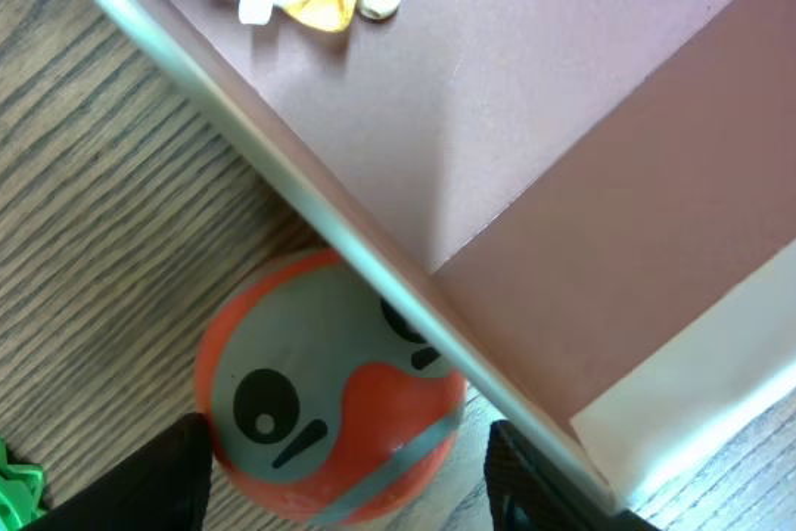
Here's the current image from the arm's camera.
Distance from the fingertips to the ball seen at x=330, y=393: 0.011 m.
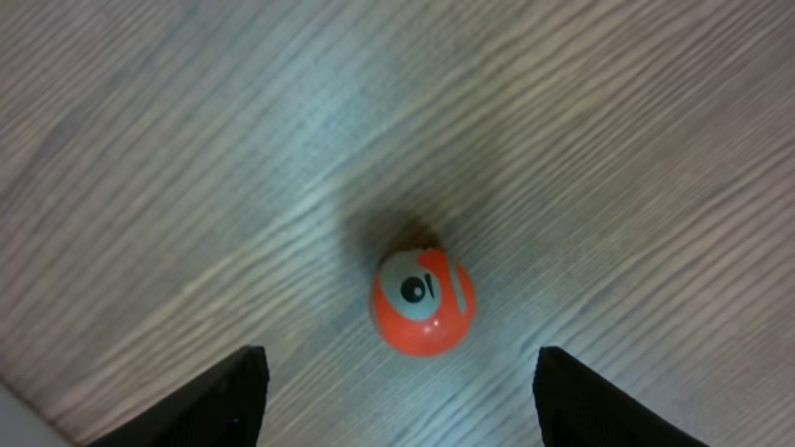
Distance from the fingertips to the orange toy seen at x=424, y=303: 0.105 m.
